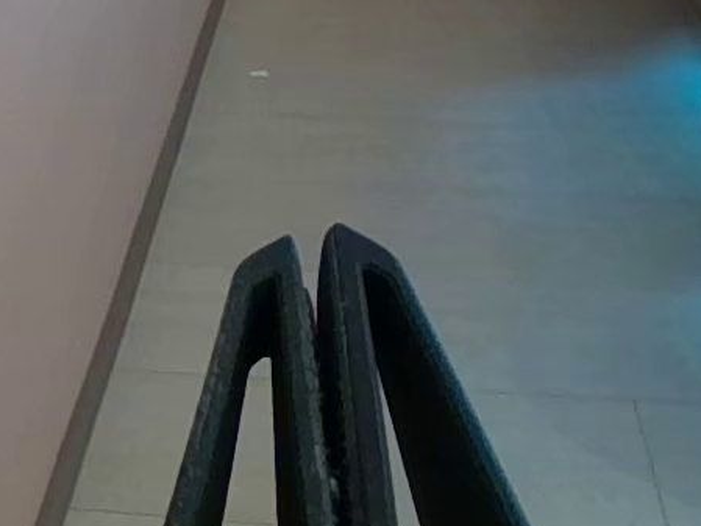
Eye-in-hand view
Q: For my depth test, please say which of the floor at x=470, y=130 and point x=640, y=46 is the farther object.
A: Point x=640, y=46
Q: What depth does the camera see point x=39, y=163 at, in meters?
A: 0.848 meters
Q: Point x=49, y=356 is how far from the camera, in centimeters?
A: 88.6 centimeters
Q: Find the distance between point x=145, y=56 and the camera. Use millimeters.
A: 1254 millimeters
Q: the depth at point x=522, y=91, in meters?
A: 1.656 meters
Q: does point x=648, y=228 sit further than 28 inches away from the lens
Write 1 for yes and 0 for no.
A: 1
